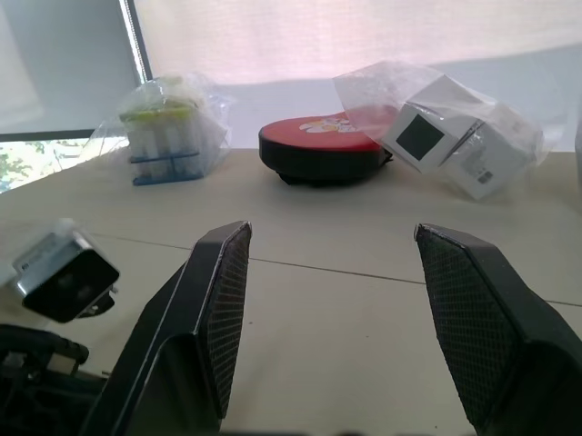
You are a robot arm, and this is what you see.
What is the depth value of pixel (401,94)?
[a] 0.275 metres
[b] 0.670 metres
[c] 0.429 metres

c

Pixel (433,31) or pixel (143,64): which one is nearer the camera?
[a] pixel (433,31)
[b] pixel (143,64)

a

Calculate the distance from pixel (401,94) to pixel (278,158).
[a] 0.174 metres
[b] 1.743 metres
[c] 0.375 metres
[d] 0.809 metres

a

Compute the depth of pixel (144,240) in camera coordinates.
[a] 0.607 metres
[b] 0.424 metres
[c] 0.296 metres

b

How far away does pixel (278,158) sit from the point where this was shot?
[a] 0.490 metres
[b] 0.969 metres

a

